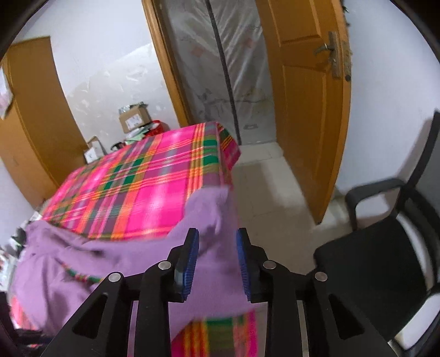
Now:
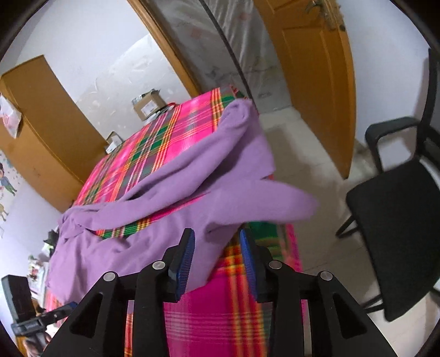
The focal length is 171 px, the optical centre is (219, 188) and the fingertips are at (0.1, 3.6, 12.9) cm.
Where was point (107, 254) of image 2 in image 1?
[73, 296]
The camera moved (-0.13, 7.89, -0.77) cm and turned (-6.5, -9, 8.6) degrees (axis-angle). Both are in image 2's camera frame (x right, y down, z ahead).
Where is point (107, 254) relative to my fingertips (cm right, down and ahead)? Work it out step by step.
In image 1: (73, 296)
Lens distortion: too large to triangulate
Depth by eye ≈ 21.2 cm
Right of the camera ≈ -17.6 cm
Down from the camera ≈ 10.3 cm
From the fingertips = (right, down, depth) - fingertips = (-17.6, 10.3, 21.2) - (0.1, 3.6, 12.9) = (-17.7, 6.7, 8.3) cm
Would closing now pinch that exact spot? no
